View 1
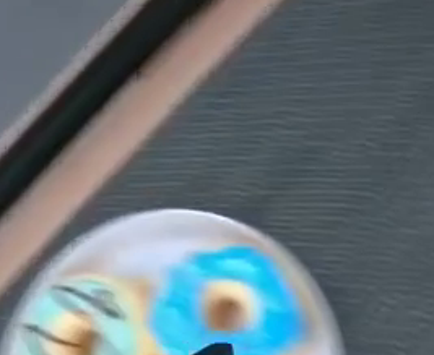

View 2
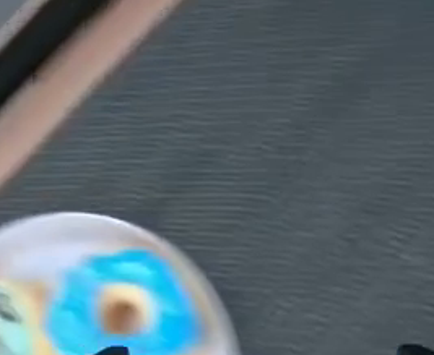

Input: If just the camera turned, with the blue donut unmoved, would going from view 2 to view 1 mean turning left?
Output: Yes.
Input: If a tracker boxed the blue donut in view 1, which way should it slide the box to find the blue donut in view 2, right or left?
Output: Left.
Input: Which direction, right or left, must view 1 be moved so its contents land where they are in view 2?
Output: Left.
